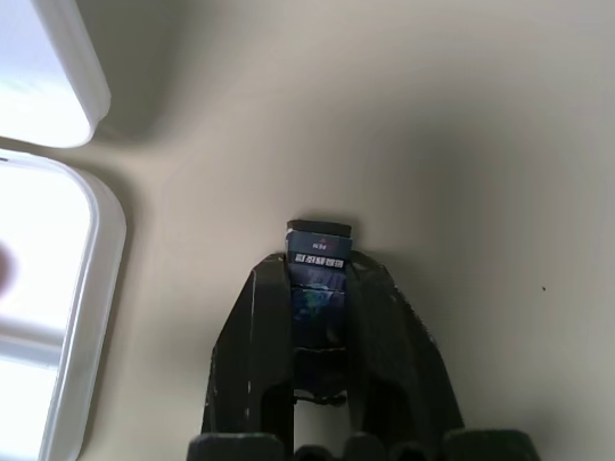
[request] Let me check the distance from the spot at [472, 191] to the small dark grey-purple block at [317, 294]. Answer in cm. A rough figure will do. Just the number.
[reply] 5
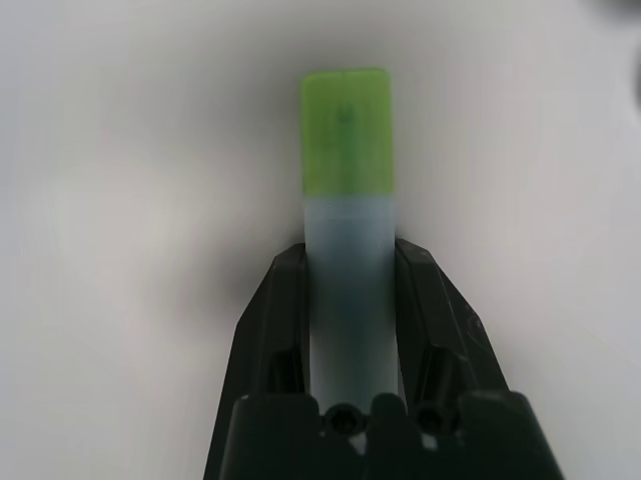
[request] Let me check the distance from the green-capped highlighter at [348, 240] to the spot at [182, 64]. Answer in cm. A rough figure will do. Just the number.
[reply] 8
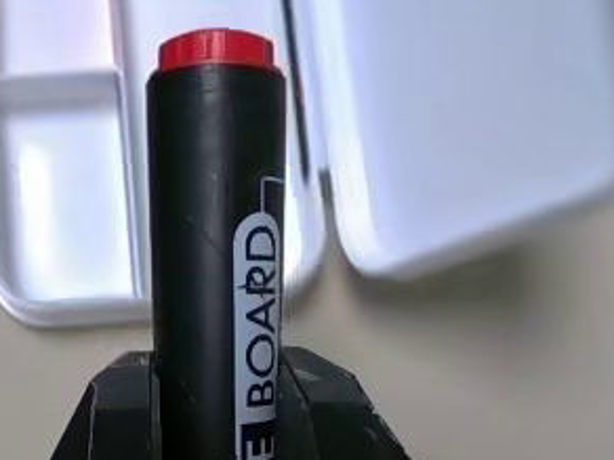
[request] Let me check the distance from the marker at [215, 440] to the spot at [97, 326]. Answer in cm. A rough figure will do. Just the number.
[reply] 10
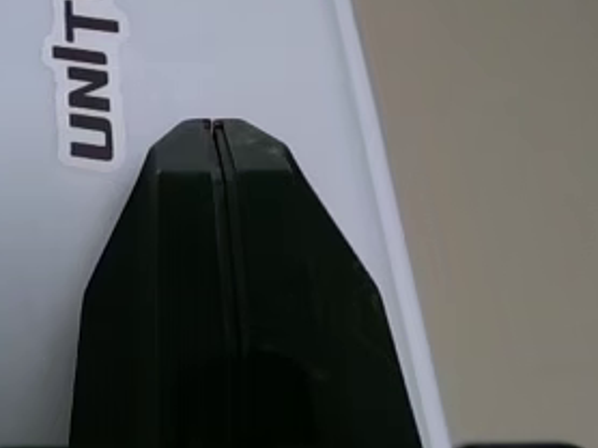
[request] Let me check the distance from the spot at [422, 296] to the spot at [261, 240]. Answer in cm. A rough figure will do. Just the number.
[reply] 6
